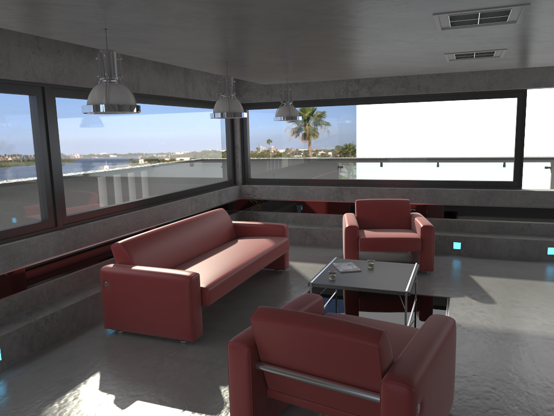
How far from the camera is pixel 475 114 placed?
7451 mm

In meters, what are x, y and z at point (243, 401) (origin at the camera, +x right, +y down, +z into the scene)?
(-0.20, 1.19, 2.95)

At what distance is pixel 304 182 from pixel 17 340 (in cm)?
545

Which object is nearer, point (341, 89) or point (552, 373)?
point (552, 373)

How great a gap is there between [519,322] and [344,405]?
282 cm

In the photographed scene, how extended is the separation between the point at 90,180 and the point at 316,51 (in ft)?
9.79

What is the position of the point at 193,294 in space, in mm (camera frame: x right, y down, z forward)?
(-757, 782, 4346)

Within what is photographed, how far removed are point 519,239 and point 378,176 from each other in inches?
92.8

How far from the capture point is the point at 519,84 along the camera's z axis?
701 centimetres

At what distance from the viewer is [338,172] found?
8.38m

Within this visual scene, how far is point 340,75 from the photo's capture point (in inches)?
250

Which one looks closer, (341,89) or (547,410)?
(547,410)

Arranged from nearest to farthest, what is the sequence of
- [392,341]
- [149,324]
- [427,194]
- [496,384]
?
[392,341]
[496,384]
[149,324]
[427,194]

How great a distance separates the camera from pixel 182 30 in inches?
133

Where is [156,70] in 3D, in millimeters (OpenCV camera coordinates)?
(-1612, -1828, 6395)

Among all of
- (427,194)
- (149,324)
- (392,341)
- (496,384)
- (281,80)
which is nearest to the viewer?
(392,341)

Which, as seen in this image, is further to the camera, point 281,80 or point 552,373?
point 281,80

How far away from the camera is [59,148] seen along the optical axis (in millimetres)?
5038

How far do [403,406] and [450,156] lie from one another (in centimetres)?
598

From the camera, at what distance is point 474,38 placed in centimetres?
394

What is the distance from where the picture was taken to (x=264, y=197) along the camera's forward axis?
8.77 meters

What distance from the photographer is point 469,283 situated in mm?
5999

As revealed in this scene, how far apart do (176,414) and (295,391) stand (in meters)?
0.96
